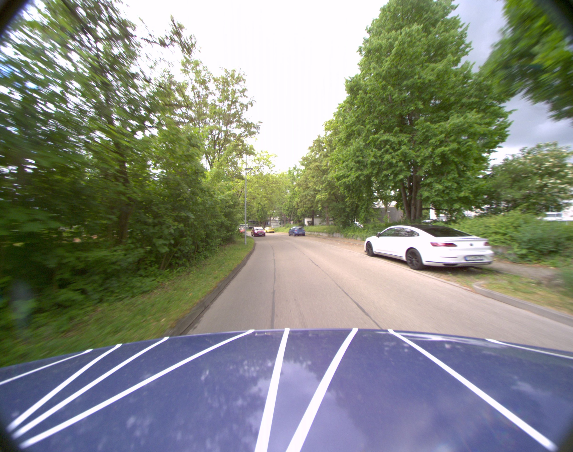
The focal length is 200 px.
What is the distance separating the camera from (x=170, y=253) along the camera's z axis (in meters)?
5.86

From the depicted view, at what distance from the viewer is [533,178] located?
30.6 feet

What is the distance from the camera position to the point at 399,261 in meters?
7.04

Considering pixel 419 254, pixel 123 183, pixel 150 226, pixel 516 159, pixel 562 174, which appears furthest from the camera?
pixel 516 159

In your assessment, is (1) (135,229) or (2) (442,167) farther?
(2) (442,167)

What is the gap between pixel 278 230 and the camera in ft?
166

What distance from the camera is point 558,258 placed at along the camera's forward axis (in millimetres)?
5899

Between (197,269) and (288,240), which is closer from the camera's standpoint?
(197,269)

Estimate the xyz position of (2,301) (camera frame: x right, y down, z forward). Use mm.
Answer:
(-4975, 1277, 3512)

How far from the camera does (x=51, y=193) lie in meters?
3.10

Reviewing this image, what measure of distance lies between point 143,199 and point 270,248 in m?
11.2

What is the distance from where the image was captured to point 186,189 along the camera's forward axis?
544 centimetres

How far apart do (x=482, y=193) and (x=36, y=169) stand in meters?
13.9

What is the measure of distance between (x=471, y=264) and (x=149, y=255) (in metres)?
8.30

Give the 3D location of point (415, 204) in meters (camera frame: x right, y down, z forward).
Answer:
(9.12, -1.70, 14.34)

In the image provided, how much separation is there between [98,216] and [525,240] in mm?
11381

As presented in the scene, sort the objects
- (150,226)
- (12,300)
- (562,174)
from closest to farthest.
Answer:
(12,300)
(150,226)
(562,174)

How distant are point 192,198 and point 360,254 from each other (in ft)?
27.5

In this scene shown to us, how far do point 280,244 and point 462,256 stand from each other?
14112 millimetres

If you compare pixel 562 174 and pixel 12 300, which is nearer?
pixel 12 300

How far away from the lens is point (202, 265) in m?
8.35

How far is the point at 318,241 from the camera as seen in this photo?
19.1 meters

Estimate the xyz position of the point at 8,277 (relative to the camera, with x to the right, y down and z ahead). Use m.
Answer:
(-3.89, 0.68, 2.81)
